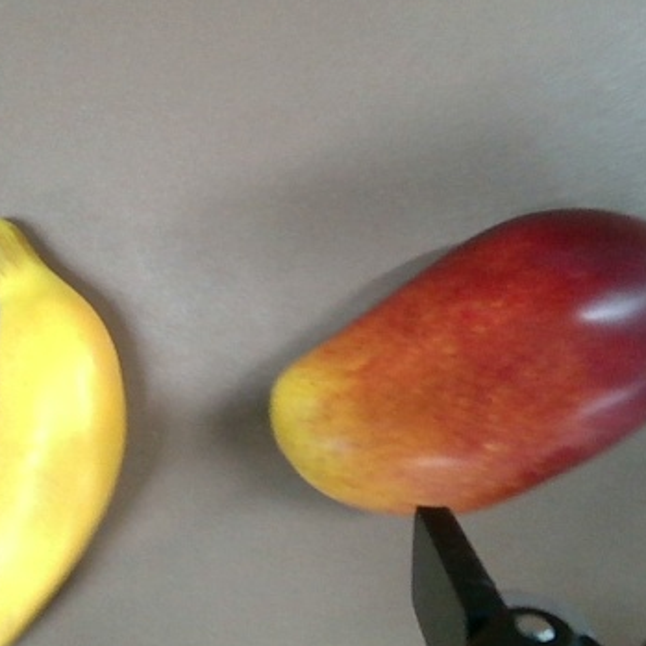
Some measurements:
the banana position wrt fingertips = left: 4.3 centimeters / up: 1.7 centimeters / forward: 4.0 centimeters
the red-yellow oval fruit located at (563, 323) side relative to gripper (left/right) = right
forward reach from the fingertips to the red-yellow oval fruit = 1.0 centimeters
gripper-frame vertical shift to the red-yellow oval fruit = up: 5.0 centimeters
